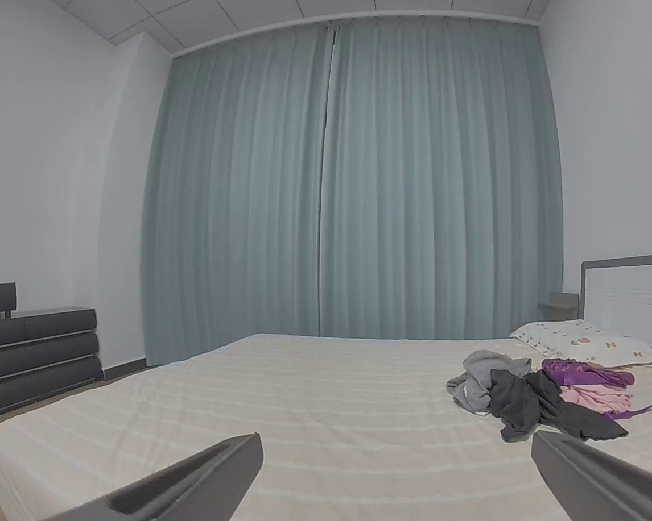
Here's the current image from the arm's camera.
Point (520, 359) vs point (219, 282): is the first one nearer the camera? True or false?
true
How far is point (502, 148) from me, looking through this camera?
1.75 m
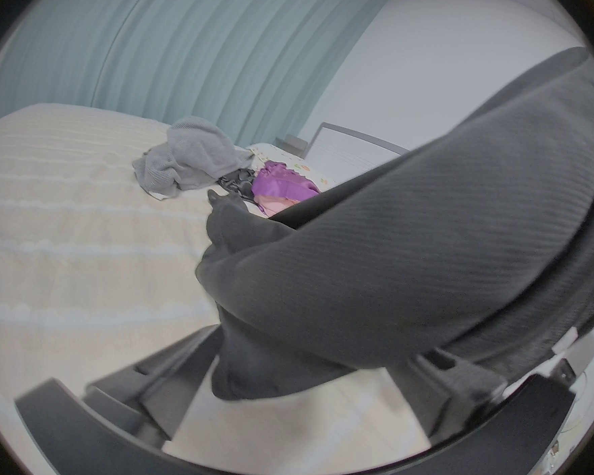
Point (200, 134) vs point (237, 158): is the first one nearer the camera? True or false?
true
How far is point (321, 134) from me, looking through this camera?
1.22 m
